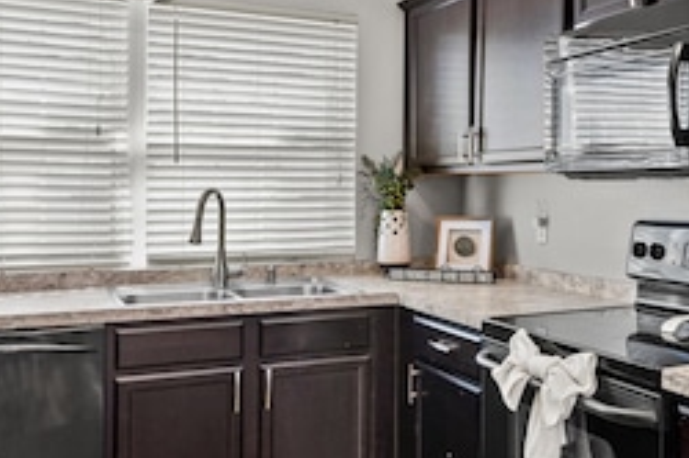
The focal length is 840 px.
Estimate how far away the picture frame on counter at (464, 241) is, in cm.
368.6
